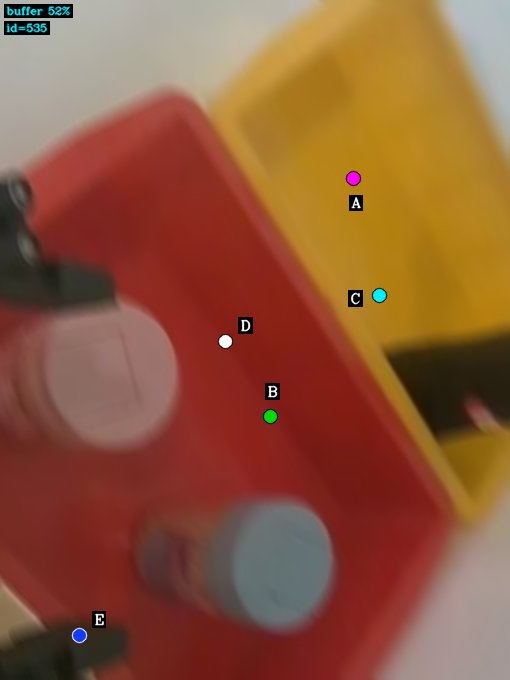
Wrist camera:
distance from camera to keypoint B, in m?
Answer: 0.38m
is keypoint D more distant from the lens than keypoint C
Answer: no
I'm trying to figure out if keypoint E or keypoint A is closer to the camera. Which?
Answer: keypoint E
